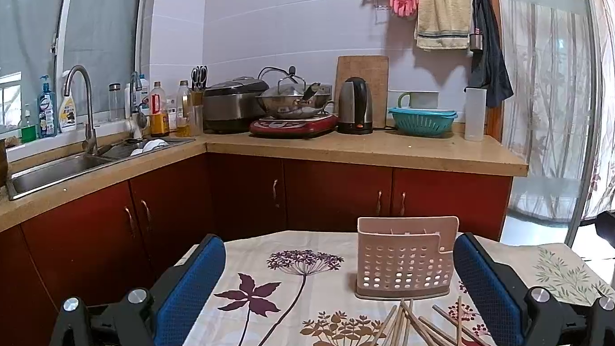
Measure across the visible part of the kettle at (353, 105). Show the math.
True size ≈ 13.9 cm
Edge pixels: (338, 105), (372, 105)
Size in the image = 372 − 338 = 34 px
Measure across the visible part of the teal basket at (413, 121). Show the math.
True size ≈ 23.0 cm
Edge pixels: (394, 120), (451, 125)
Size in the image = √((451 − 394)² + (125 − 120)²) = 57 px
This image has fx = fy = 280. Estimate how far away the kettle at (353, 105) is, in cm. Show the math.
Distance = focal length × true size / size in the image = 280 × 13.9 / 34 = 114.5 cm
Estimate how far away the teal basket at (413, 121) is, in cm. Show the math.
Distance = focal length × true size / size in the image = 280 × 23.0 / 57 = 113.0 cm
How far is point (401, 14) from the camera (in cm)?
107.1
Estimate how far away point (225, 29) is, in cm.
147.4
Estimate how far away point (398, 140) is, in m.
0.984
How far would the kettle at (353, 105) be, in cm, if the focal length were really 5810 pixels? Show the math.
Distance = focal length × true size / size in the image = 5810 × 13.9 / 34 = 2375.3 cm
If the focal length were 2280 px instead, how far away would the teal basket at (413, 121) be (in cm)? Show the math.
Distance = focal length × true size / size in the image = 2280 × 23.0 / 57 = 920.0 cm
